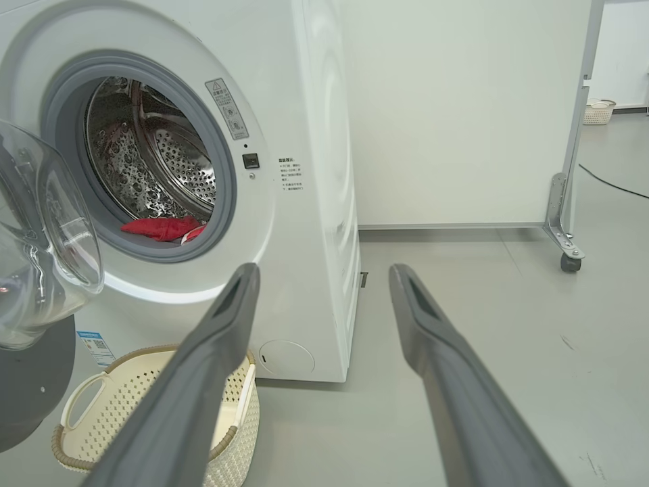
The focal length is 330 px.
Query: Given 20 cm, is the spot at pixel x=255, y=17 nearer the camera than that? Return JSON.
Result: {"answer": false}
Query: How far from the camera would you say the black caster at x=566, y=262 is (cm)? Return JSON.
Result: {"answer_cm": 96.3}
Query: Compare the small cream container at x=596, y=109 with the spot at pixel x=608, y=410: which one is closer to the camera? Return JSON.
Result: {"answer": "spot at pixel x=608, y=410"}
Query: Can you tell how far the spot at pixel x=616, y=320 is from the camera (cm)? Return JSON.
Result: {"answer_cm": 77.2}
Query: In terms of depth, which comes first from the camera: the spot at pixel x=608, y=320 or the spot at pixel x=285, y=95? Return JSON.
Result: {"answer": "spot at pixel x=285, y=95"}
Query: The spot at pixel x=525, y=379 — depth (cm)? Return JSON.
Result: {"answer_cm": 65.6}
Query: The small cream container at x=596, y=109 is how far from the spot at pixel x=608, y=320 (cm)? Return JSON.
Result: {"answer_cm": 254.3}
